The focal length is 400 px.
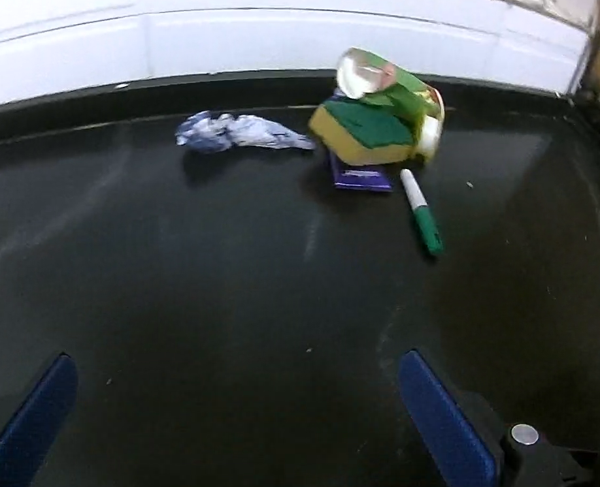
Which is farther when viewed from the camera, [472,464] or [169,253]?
[169,253]

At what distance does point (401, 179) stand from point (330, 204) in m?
0.08

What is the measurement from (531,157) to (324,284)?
0.38m

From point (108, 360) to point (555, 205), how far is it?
482mm

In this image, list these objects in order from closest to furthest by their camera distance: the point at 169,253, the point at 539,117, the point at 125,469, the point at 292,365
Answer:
the point at 125,469, the point at 292,365, the point at 169,253, the point at 539,117

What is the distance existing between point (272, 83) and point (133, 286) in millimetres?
269

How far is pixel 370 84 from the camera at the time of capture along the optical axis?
14.12 inches

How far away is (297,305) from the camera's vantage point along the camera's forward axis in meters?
0.28

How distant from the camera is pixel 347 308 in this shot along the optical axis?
28.1cm

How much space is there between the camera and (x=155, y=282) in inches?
10.62

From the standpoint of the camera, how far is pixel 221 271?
0.28m

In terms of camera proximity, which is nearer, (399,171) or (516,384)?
(516,384)

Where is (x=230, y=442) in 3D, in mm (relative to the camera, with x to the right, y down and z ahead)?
(-37, 116, 209)

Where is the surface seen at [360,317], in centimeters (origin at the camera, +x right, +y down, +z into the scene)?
(4.3, 5.2, 27.8)

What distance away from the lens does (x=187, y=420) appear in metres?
0.21

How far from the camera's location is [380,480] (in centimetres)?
20.6

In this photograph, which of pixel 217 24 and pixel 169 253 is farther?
pixel 217 24

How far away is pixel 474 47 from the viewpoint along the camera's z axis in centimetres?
45.6

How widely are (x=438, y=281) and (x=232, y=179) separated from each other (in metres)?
0.20

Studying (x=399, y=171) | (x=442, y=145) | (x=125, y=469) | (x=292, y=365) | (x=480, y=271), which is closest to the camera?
(x=125, y=469)

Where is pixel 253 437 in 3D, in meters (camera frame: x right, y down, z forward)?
(-0.024, 0.113, 0.213)

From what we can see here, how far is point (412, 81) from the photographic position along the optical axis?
1.330 feet

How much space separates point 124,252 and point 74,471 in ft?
0.54
